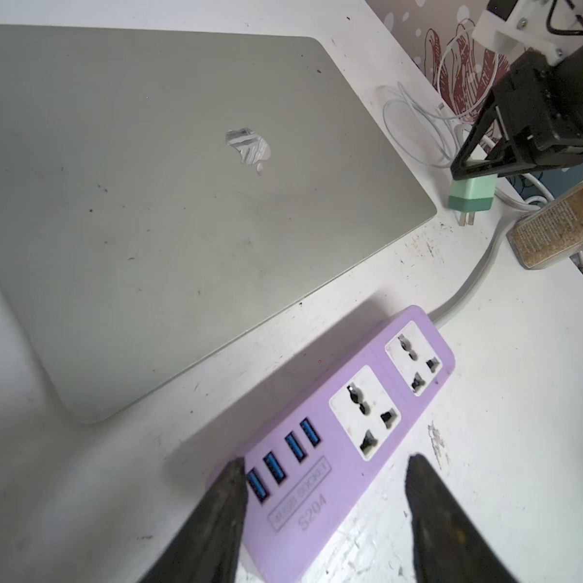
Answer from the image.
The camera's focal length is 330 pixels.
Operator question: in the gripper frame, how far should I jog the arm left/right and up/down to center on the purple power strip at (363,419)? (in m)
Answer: Right by 0.021 metres; down by 0.046 metres
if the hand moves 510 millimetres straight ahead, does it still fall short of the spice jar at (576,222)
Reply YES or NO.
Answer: NO
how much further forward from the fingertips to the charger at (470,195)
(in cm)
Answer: 23.4 centimetres
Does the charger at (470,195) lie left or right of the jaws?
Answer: Right
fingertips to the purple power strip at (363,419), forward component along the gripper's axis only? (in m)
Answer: 0.059 metres
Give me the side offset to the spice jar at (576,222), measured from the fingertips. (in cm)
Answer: Right by 24.7 centimetres
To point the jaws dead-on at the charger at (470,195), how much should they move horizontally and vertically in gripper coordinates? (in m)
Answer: Right by 0.132 metres; up by 0.024 metres
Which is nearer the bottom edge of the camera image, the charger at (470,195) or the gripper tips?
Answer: The gripper tips
